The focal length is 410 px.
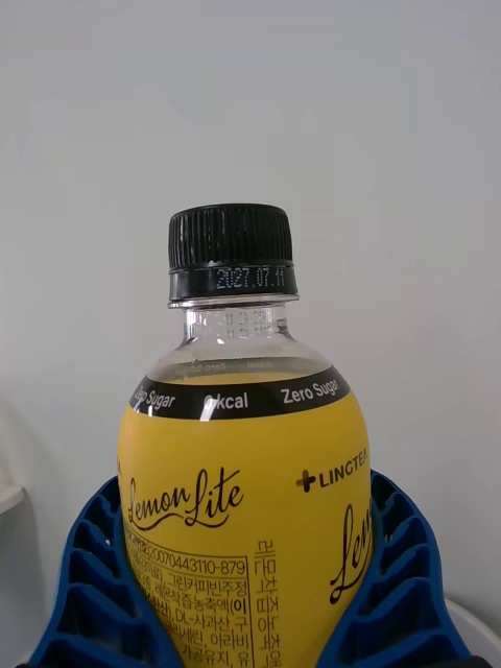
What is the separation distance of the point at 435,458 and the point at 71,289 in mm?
336

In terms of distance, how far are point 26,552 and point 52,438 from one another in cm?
16.9

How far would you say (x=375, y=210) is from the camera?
269 millimetres

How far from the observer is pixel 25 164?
384 millimetres

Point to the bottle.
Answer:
(246, 491)

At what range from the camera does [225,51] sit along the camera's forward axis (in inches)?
11.79

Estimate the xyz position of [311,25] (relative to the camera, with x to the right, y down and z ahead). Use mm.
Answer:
(43, -211, 276)

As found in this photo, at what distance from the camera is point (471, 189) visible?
9.75 inches

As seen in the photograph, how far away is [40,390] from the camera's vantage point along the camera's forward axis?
420mm

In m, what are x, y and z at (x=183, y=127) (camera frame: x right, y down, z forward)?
(-0.052, -0.162, 0.318)

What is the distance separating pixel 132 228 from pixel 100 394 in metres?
0.158

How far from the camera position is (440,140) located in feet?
0.827

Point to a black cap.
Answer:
[230,251]

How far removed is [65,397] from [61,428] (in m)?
0.036

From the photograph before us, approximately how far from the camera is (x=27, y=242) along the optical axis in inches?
15.64

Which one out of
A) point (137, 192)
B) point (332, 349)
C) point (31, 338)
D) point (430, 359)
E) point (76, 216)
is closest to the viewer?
point (430, 359)

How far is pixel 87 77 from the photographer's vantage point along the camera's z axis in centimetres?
34.6

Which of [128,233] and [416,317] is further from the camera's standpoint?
[128,233]

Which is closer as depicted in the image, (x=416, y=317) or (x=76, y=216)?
(x=416, y=317)
